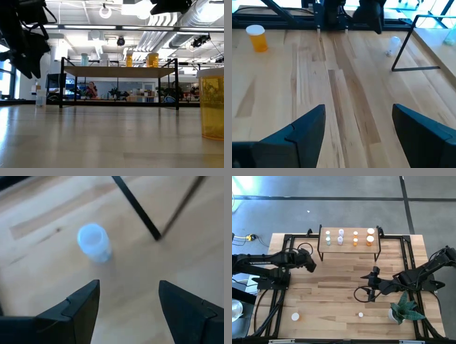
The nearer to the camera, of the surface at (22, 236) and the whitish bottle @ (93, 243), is the whitish bottle @ (93, 243).
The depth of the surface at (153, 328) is 18.8 cm.
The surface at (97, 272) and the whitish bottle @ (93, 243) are 5.2 cm apart.
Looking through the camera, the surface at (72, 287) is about 20.9 cm away.
